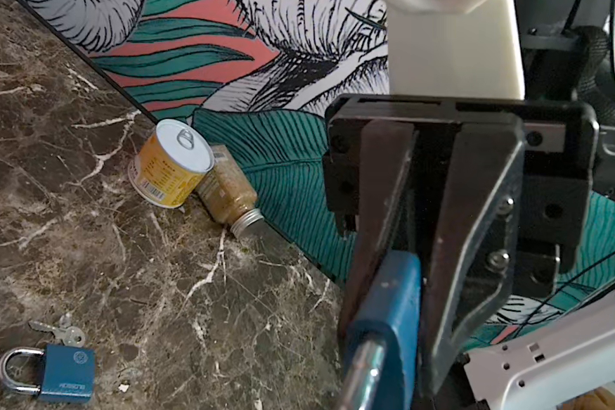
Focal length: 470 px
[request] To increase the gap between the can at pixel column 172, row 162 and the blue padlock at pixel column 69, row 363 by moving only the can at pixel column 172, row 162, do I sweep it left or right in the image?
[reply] right
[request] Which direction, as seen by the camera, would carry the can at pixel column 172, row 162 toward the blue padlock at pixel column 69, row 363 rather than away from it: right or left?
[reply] left
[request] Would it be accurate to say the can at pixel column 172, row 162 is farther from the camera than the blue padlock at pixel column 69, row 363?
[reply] yes
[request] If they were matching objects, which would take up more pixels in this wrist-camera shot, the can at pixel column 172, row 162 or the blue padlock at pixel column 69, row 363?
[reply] the blue padlock
